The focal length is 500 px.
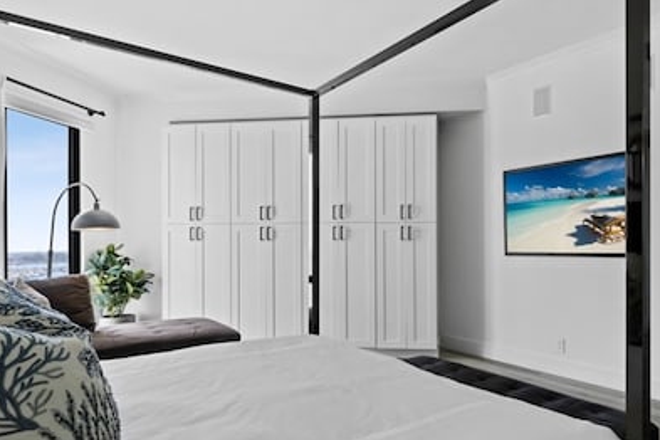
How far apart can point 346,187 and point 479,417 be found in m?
3.85

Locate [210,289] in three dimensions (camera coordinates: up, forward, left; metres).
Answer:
(-0.71, 5.24, 1.16)

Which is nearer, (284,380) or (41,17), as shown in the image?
(284,380)

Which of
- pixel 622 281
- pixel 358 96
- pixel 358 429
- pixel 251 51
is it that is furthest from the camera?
pixel 358 96

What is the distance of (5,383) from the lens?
2.78ft

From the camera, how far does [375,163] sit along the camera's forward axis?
495 cm

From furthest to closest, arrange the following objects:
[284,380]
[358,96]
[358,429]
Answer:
[358,96]
[284,380]
[358,429]

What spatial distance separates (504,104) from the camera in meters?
4.59

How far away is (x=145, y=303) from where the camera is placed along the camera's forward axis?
556cm

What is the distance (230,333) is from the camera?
12.1ft

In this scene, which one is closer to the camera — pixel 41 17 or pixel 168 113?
pixel 41 17

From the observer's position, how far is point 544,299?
410cm

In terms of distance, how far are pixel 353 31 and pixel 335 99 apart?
1.40 meters

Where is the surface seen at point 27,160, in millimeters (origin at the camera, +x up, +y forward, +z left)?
(493, 4814, 2542)

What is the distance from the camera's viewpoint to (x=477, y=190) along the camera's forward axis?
16.2 feet

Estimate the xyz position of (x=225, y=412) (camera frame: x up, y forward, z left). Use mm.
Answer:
(-529, 1399, 276)

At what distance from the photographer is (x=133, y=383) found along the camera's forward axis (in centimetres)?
173

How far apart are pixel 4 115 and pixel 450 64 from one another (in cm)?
356

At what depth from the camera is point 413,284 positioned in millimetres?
4777

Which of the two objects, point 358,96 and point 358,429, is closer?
point 358,429

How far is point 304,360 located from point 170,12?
2747mm

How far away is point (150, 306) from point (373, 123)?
302 centimetres

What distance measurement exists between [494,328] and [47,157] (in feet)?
14.5
